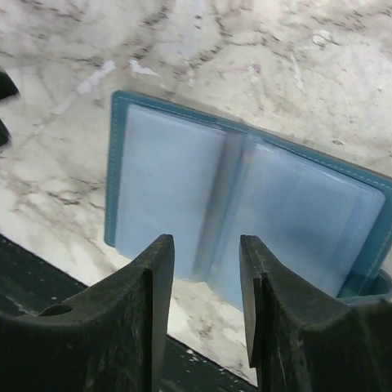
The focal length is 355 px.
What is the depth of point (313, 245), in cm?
17.2
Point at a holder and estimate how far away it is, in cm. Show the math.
Location: (161, 179)
Edges: (107, 176), (383, 259)
Apparent size = sqrt((383 - 107)^2 + (259 - 176)^2) = 288 px
True size ≈ 15.5 cm
Distance = focal length * true size / apparent size = 355 * 15.5 / 288 = 19.1 cm
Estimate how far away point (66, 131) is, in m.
0.234
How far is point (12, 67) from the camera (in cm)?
23.5
